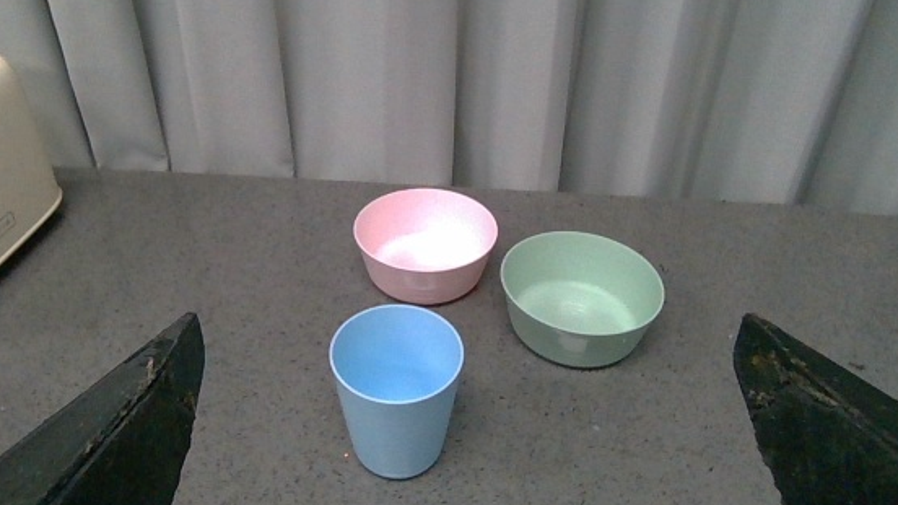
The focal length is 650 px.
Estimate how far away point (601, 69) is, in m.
0.645
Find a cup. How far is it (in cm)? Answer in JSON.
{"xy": [396, 355], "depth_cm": 41.4}
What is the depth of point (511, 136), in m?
0.665
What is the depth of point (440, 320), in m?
0.390
